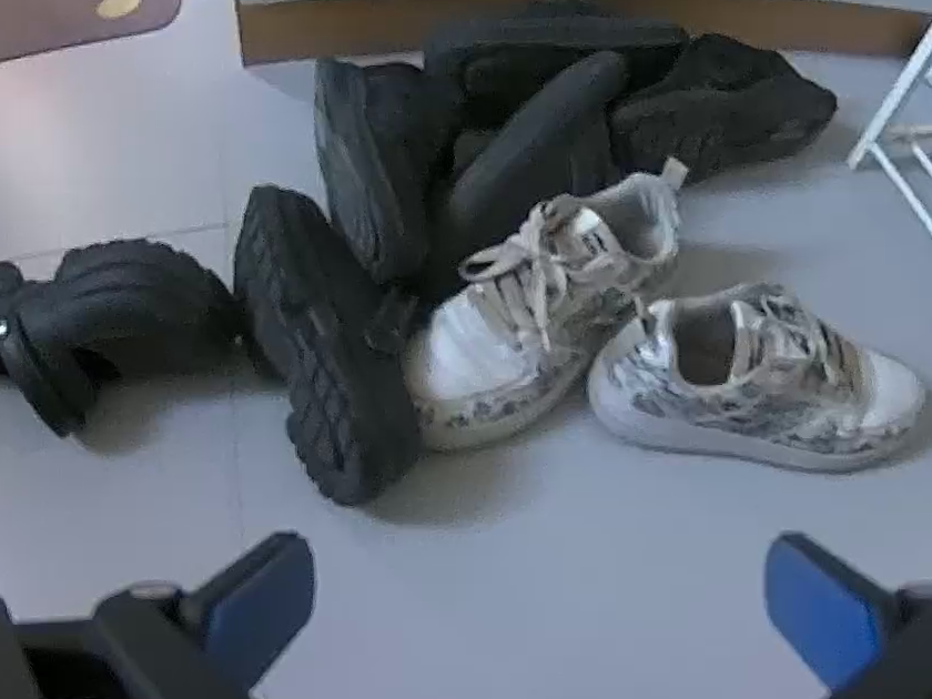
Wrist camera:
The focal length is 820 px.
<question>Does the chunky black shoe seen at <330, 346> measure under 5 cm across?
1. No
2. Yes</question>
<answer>1.</answer>
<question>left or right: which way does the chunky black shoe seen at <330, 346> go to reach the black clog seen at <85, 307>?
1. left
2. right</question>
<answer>1.</answer>
